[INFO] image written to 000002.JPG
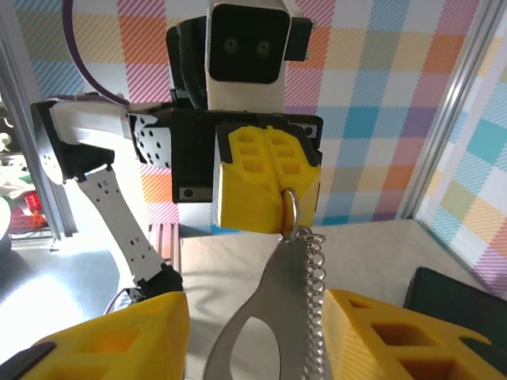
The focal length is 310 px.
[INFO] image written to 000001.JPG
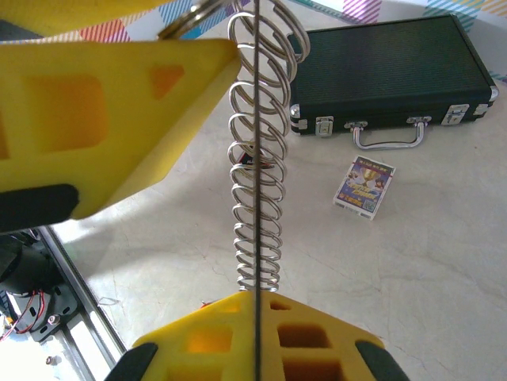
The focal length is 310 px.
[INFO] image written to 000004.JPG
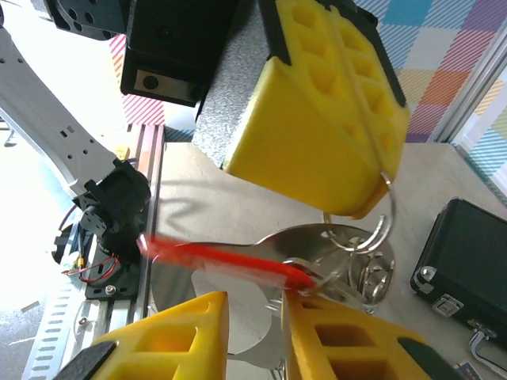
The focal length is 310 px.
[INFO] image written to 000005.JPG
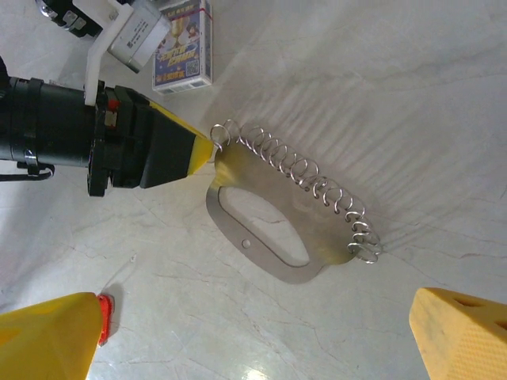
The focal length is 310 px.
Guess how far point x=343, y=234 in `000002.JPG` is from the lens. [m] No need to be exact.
0.88 metres
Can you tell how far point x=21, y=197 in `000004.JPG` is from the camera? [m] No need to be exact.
0.54 metres
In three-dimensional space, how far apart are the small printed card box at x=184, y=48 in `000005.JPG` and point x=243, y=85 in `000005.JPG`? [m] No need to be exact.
0.07 metres
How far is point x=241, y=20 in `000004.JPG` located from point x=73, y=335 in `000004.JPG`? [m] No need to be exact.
0.45 metres
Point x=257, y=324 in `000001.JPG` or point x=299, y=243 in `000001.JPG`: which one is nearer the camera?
Point x=257, y=324 in `000001.JPG`
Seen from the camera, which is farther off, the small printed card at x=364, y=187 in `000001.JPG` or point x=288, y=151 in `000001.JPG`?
Point x=288, y=151 in `000001.JPG`
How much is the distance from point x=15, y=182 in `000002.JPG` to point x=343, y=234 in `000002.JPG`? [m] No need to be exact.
0.97 metres
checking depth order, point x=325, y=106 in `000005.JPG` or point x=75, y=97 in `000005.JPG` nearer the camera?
Point x=75, y=97 in `000005.JPG`
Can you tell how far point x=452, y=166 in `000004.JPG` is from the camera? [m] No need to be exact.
0.73 metres
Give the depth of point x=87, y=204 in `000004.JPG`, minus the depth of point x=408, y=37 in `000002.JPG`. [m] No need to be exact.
-0.32 metres
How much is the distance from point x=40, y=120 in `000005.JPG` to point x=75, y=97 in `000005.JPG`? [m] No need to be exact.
0.03 metres
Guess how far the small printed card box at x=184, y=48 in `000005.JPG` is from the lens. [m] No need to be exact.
0.30 metres
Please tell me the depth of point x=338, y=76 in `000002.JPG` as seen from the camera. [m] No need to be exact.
0.74 metres
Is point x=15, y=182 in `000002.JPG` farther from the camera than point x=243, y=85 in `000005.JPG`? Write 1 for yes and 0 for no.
1
